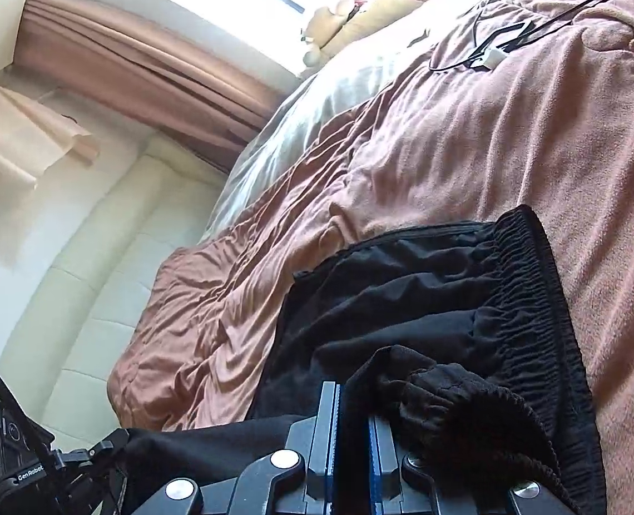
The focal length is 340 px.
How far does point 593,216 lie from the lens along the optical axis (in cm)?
14.4

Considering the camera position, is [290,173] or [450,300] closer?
[450,300]

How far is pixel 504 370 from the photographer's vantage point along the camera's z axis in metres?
0.127

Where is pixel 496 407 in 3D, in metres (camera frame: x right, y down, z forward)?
(0.042, 0.035, 0.070)

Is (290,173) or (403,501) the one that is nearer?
(403,501)

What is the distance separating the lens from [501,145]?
0.223 metres

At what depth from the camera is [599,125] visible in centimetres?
15.6

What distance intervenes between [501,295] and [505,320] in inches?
0.64

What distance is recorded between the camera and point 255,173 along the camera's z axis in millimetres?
882

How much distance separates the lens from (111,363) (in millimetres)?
887

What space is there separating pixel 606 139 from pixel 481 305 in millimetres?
133

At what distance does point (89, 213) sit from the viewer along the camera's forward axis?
1189 millimetres

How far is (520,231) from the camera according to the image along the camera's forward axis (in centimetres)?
16.8

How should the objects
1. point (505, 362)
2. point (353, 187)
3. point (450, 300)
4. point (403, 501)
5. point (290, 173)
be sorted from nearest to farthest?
point (403, 501), point (505, 362), point (450, 300), point (353, 187), point (290, 173)

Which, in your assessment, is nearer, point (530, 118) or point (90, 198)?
point (530, 118)

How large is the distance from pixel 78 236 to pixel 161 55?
2.263 feet

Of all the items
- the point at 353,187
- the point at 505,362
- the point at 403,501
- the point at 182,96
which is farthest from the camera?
the point at 182,96

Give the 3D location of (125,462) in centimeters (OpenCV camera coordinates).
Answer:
(-12.1, 11.6, 16.4)

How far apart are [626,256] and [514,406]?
11.4 cm

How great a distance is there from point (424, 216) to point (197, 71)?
108.8 cm

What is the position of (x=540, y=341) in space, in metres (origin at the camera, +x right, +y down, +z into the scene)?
(0.093, 0.033, 0.123)

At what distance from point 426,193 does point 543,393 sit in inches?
7.96

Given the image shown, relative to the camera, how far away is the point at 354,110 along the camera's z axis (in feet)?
2.006
